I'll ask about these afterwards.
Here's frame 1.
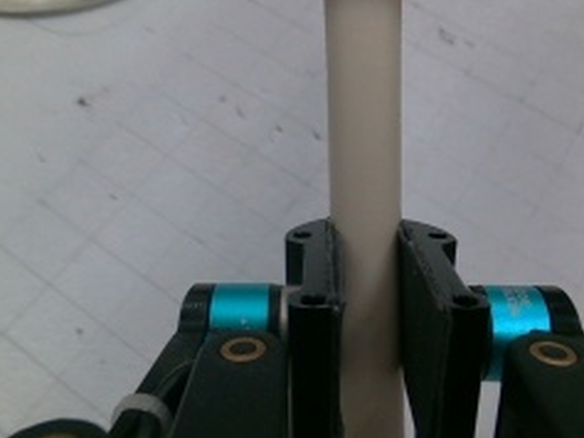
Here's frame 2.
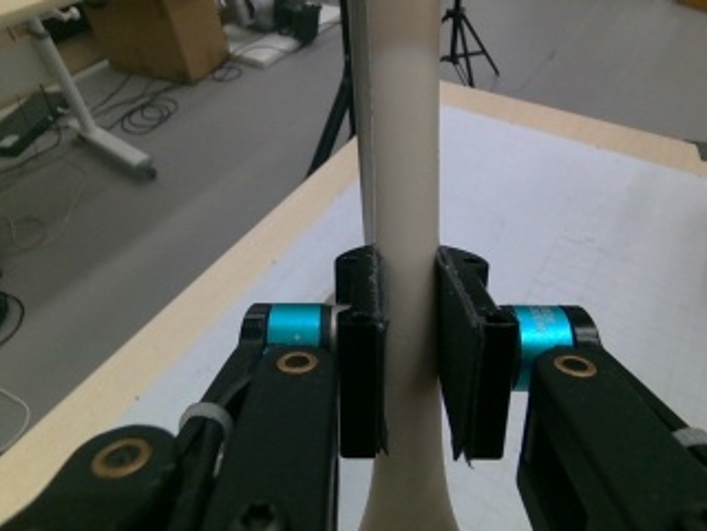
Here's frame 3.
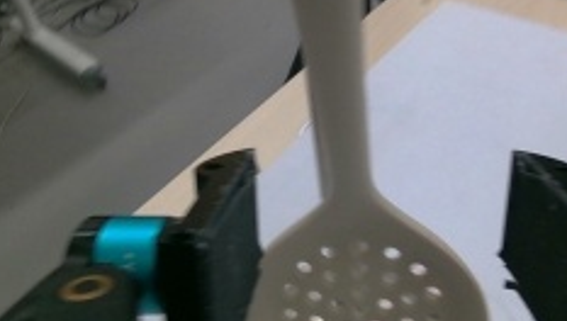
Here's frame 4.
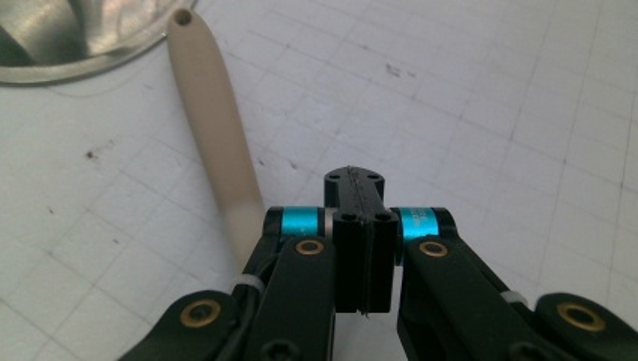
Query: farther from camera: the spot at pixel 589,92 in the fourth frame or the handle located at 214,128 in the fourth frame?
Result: spot at pixel 589,92 in the fourth frame
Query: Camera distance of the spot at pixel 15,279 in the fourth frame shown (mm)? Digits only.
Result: 120
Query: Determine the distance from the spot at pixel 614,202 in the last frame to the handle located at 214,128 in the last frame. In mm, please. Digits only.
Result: 170
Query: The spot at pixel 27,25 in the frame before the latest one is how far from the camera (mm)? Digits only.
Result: 1815
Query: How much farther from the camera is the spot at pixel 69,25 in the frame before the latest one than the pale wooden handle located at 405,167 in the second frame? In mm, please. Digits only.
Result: 1871
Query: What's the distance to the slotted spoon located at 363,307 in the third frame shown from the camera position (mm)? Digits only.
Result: 187
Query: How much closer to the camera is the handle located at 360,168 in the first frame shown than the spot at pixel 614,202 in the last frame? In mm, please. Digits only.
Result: 46
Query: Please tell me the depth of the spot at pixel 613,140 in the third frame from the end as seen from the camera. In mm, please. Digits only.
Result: 681
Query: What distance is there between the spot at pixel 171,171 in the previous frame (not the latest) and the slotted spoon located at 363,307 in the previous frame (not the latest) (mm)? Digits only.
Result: 1235
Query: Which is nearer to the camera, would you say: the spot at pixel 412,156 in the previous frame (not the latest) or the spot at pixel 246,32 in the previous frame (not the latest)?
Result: spot at pixel 412,156 in the previous frame (not the latest)
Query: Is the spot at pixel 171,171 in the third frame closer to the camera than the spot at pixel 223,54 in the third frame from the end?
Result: Yes
